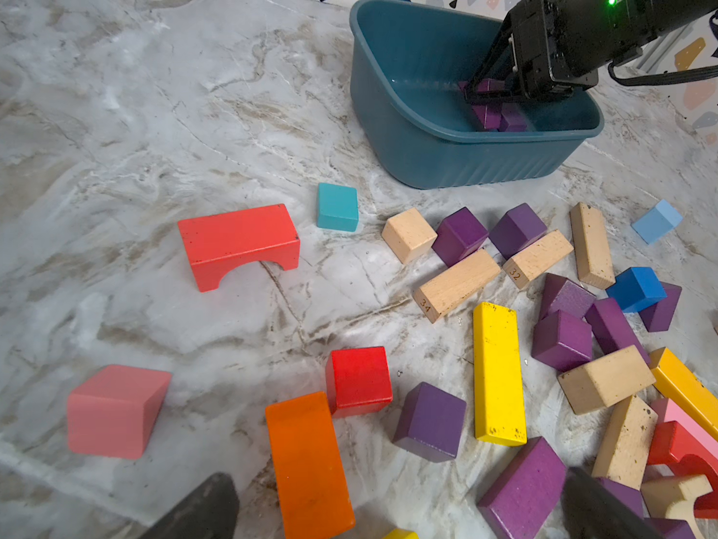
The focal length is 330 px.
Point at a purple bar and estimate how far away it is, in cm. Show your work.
Location: (523, 493)
Opposite edges: (496, 534), (558, 456)
Size in the image = sqrt((558 - 496)^2 + (534 - 456)^2) = 100 px
Actual size ≈ 5.8 cm
Depth = focal length * actual size / size in the image = 330 * 5.8 / 100 = 19.1 cm
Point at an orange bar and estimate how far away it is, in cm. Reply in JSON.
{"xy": [308, 468], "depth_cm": 14.7}
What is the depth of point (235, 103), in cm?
26.2
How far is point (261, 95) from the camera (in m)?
0.275
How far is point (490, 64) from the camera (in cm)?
31.7
